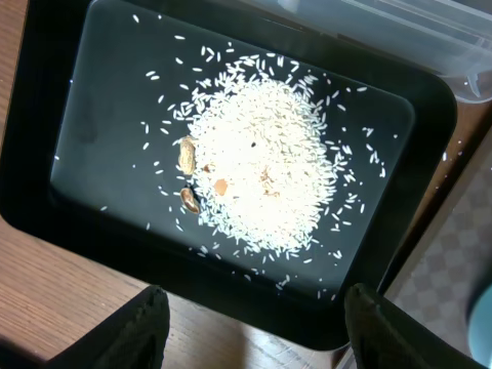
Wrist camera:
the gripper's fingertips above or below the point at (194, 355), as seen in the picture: Above
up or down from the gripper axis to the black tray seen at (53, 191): Down
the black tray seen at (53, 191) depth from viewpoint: 27.4 cm
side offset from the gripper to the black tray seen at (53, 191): Left: 16.5 cm
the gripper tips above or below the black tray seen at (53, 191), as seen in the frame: Below
